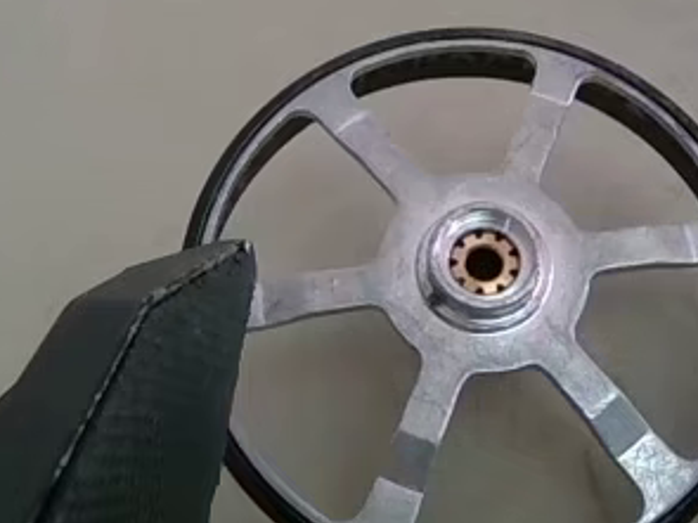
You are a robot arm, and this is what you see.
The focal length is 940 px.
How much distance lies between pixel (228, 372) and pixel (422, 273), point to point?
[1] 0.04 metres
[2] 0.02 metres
[2]
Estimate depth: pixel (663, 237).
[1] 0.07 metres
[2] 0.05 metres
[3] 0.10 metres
[3]
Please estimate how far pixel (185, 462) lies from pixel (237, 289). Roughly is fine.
0.02 metres.
